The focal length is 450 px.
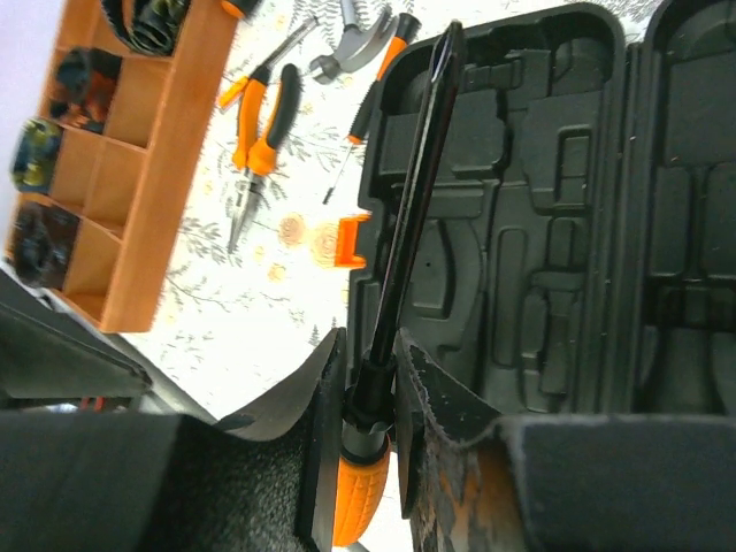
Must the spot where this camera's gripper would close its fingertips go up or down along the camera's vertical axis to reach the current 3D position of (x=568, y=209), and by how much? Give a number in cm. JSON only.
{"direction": "up", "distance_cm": 5.7}

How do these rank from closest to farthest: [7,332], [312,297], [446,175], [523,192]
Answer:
[7,332] < [523,192] < [446,175] < [312,297]

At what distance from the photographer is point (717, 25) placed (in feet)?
0.70

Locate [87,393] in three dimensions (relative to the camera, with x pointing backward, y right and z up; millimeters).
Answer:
(-173, -111, -44)

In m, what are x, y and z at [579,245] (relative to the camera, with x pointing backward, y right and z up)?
(-0.245, 0.113, 0.020)

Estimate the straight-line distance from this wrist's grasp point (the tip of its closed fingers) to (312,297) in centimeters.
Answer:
20.5

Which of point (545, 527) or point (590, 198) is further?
point (590, 198)

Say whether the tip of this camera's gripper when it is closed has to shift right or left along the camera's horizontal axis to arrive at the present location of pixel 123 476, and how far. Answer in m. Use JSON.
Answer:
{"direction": "left", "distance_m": 0.016}

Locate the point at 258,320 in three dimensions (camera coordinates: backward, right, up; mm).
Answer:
(-377, -95, -33)

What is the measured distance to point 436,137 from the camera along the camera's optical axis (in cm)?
10.5

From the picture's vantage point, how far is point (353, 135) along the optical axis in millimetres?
328

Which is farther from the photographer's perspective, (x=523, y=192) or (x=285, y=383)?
(x=523, y=192)

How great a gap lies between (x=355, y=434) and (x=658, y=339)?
15.6 cm

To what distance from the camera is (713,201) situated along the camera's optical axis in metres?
0.20

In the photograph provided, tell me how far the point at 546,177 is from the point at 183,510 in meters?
0.24

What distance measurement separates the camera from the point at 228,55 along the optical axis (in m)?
0.43

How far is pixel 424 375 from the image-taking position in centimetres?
9.9

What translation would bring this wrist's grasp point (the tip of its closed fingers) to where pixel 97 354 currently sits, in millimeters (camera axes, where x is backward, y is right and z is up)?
(-11, -98, -8)

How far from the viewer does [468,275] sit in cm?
27.3

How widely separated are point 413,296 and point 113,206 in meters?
0.35

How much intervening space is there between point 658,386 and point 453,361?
102 mm

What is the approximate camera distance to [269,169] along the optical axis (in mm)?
376

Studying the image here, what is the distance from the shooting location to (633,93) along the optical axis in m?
0.21

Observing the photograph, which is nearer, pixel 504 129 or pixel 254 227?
pixel 504 129

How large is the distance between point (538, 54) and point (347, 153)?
14.6 cm

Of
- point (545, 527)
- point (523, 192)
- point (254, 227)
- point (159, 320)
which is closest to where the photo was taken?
point (545, 527)

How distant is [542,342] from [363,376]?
13.7 cm
